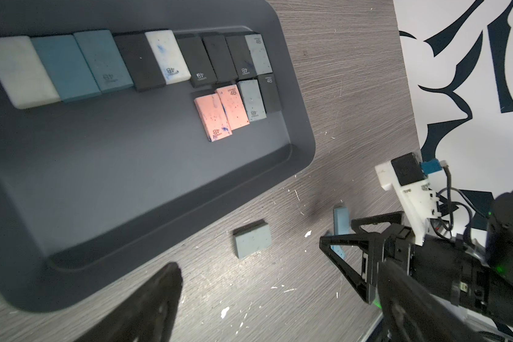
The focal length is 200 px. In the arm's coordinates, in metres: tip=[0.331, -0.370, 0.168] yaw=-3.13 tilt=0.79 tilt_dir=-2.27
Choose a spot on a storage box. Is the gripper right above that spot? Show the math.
Storage box: pixel (103, 179)
Where the gripper would land: (210, 230)
Gap right in the picture ≈ -0.081 m
Gap up in the picture ≈ 0.042 m
Picture right, in the arm's axes = (cos(yaw), sin(yaw)) = (cos(-3.13), sin(-3.13)) = (-1.000, -0.012)
Picture up, in the arm's axes = (-sin(yaw), cos(yaw)) = (0.012, -1.000)
Move = gap right × picture right + gap up × picture up = -0.081 × (-1.000, -0.012) + 0.042 × (0.012, -1.000) = (0.082, -0.041) m
New position = tip + move = (0.331, -0.370) + (0.082, -0.041) = (0.413, -0.411) m
Length of the move = √(0.082² + (-0.041)²) = 0.092 m
Lined up (within 0.02 m)? 0.092 ≥ 0.02, so no
